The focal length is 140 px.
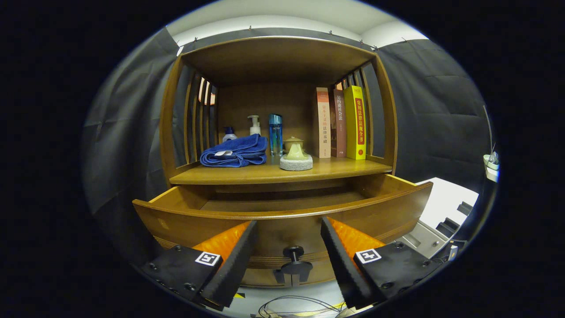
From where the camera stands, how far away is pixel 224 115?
550 mm

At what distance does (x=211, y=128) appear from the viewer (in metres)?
0.495

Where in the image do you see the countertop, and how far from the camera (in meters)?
[344,169], 0.304 meters

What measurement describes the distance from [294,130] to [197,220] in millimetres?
541

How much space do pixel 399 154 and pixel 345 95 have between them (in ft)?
3.103

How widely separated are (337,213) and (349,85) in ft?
1.739

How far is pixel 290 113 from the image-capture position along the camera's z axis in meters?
0.580

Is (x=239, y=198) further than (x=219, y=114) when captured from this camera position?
No

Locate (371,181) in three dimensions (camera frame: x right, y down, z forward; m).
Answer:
(0.243, 0.055, 0.359)

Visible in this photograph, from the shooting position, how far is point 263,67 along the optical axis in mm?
389

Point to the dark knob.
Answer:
(293, 254)

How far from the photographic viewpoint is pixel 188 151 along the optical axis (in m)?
0.338

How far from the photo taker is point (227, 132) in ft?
1.760

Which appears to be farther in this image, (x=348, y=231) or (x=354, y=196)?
(x=354, y=196)

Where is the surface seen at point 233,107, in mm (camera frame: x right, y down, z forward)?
(-230, -286, 547)

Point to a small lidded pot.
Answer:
(292, 140)

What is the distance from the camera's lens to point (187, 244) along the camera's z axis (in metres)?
0.138

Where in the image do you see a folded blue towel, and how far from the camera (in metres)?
[236, 152], 0.364 metres

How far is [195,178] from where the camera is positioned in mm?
266

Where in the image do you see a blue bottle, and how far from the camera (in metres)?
(275, 134), 0.542 metres

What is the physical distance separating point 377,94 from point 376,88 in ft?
0.222

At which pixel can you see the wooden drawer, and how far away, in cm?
(198, 221), 13.4 cm
